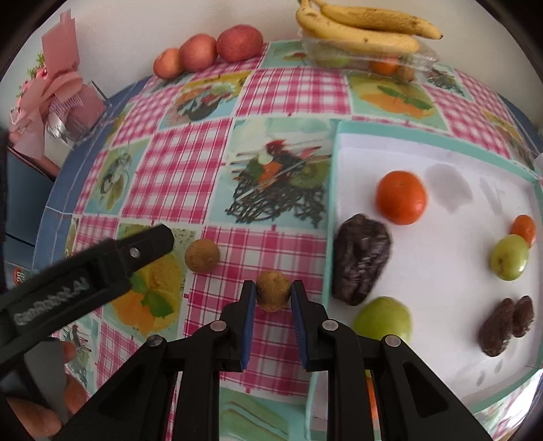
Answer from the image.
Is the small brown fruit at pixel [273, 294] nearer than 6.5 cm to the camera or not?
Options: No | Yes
No
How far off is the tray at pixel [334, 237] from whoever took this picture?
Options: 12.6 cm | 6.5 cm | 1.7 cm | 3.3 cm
12.6 cm
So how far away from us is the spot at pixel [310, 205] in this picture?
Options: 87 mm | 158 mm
158 mm
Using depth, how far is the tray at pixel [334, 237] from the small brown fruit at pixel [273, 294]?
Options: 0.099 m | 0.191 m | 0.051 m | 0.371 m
0.051 m
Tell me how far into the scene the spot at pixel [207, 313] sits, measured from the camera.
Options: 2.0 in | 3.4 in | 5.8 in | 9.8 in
5.8 in
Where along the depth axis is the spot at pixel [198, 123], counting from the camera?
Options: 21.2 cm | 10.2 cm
21.2 cm
